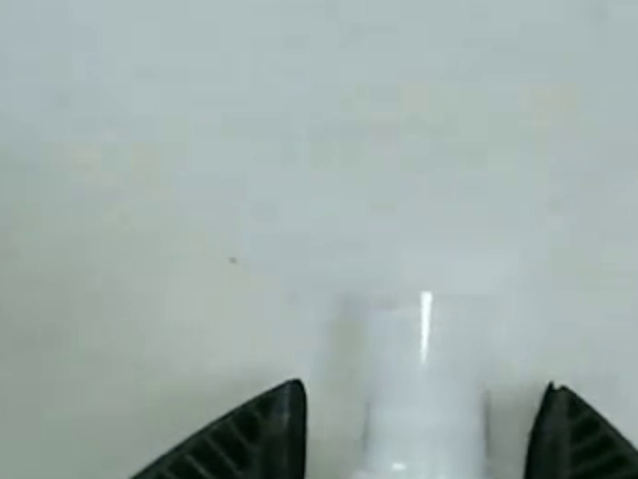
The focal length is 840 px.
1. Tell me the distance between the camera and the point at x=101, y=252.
Around 166 millimetres.
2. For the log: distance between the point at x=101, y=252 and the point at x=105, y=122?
Around 25 millimetres.
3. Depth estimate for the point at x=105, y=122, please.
Around 169 millimetres.
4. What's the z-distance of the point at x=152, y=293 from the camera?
Around 162 millimetres.
